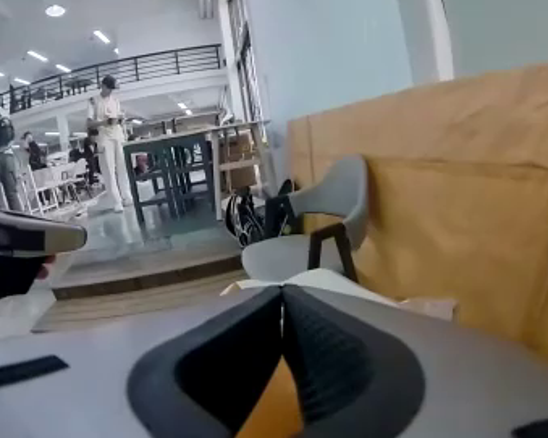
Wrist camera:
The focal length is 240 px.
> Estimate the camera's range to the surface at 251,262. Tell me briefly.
The range from the camera to the surface at 251,262 is 38.5 inches.
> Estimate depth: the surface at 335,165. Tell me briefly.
Along the camera's viewing axis, the surface at 335,165 is 41.0 inches out.
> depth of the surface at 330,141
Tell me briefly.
The z-distance from the camera to the surface at 330,141 is 45.4 inches.
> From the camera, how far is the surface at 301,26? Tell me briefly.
The surface at 301,26 sits 46.3 inches from the camera.
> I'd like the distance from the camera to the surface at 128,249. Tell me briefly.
The estimated depth of the surface at 128,249 from the camera is 69.5 inches.
